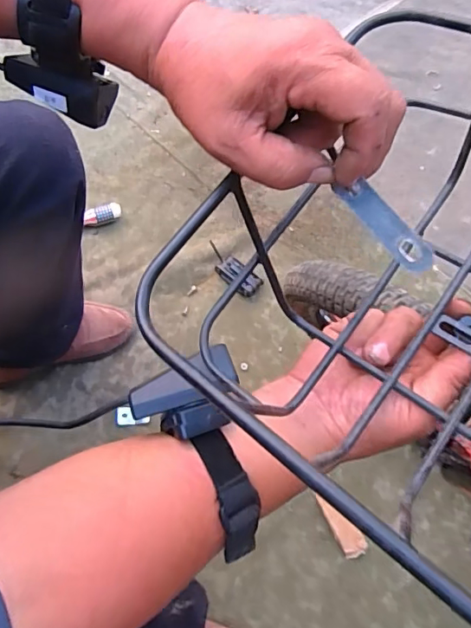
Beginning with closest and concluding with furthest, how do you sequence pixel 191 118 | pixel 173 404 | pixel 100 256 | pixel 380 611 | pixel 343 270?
pixel 191 118
pixel 173 404
pixel 343 270
pixel 380 611
pixel 100 256

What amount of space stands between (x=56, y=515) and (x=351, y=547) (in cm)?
62.5

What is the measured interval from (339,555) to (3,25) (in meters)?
0.795

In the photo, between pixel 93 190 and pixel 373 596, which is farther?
pixel 93 190

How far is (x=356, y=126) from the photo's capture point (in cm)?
22.6

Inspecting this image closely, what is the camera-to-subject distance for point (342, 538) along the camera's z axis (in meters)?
0.809

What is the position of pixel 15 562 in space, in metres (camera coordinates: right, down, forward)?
(-0.110, 0.120, 0.261)

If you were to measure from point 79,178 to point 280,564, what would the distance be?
60.2cm

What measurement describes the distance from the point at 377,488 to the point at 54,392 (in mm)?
533

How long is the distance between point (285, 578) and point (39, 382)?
1.516ft

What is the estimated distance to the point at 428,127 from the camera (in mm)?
1180

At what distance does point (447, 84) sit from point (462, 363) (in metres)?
1.165

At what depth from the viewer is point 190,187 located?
102.0 cm

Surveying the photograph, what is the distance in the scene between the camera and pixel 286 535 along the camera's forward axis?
0.809 meters

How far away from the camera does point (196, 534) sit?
0.998 ft

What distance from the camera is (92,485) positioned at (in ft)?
0.963

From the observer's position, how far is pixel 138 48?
247mm

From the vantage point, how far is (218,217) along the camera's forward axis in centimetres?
102.4

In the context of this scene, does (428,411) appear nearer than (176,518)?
No

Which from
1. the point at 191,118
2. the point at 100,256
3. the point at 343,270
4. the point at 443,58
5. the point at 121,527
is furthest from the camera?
the point at 443,58

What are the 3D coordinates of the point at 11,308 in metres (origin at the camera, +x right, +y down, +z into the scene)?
(-0.293, -0.008, 0.632)

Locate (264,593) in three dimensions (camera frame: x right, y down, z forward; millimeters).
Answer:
(32, 372, 773)

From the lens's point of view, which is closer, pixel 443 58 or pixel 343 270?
pixel 343 270
